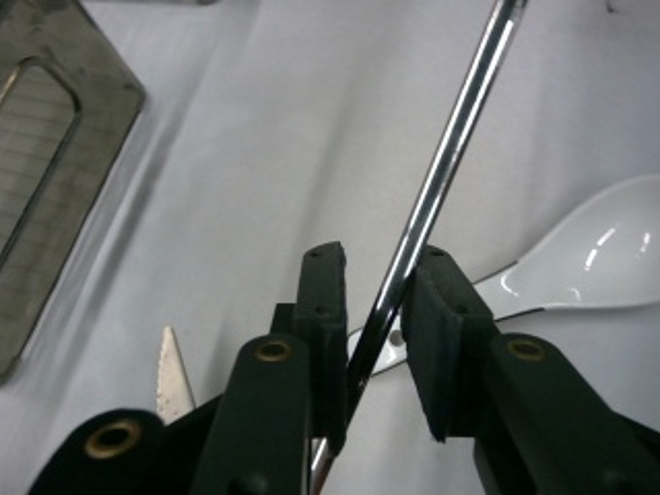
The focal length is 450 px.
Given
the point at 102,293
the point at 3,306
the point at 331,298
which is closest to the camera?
the point at 331,298

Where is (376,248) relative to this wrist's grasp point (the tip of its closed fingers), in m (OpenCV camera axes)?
(0.007, -0.007, 0.066)

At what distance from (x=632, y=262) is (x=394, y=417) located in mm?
97

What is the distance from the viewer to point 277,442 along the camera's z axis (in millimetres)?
53

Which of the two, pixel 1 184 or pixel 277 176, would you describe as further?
pixel 277 176

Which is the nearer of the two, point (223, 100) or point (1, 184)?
point (1, 184)

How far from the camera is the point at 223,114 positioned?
0.212m

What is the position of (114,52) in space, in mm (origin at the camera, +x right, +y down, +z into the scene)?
(-93, -84, 193)

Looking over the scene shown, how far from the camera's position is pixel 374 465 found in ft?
0.501

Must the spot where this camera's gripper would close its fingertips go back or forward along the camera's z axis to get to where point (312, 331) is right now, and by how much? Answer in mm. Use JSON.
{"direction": "back", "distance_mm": 37}

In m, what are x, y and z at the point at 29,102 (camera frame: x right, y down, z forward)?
(-0.107, -0.052, 0.160)

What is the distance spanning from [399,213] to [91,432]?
0.143 metres

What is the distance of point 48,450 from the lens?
170 mm

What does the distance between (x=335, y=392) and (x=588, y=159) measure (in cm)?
15.7

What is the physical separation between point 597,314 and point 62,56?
219 mm

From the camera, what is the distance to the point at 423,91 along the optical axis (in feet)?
0.660

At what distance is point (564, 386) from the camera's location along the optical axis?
6.1cm

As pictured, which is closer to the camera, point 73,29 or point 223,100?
point 73,29

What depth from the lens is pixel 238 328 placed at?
17.6cm

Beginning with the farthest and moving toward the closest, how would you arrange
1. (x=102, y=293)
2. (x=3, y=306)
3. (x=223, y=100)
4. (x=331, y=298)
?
(x=223, y=100)
(x=102, y=293)
(x=3, y=306)
(x=331, y=298)

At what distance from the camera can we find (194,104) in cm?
21.7

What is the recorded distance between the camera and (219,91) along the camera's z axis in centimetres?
21.8

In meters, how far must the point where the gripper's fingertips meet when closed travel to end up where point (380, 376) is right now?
0.063

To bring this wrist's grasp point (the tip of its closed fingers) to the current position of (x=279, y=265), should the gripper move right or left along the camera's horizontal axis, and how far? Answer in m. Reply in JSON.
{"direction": "left", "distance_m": 0.032}

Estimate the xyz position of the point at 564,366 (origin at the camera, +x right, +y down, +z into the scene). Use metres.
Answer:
(0.035, 0.018, 0.065)

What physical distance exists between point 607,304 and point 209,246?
15.1 centimetres

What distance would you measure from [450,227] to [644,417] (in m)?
0.091
